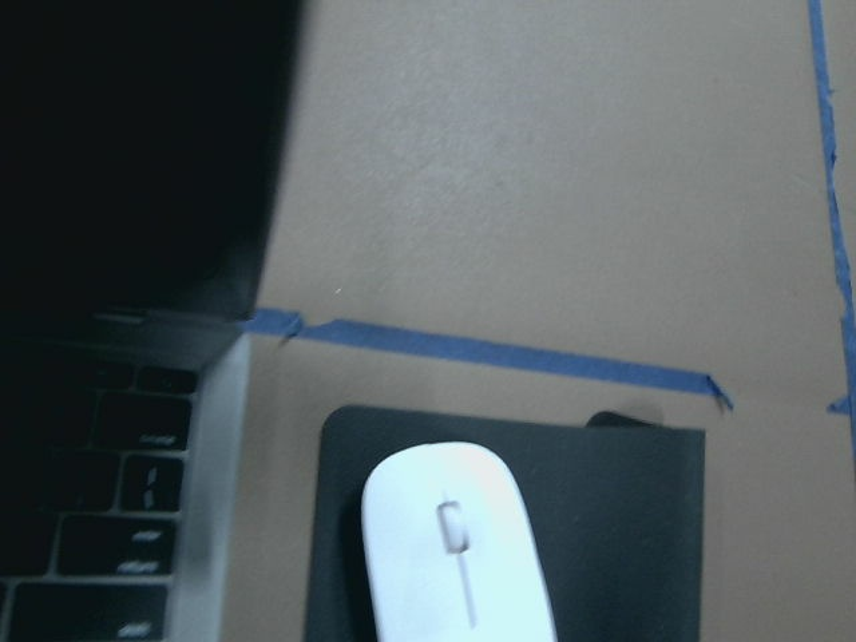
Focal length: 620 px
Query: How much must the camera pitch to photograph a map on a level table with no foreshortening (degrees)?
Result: 23
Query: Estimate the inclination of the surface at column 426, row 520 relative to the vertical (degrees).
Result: 84
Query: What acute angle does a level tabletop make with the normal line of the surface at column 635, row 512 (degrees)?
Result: 73
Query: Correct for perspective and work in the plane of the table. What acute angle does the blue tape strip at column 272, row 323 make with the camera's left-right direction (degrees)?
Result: 5
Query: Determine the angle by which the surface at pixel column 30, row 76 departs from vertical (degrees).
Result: 4
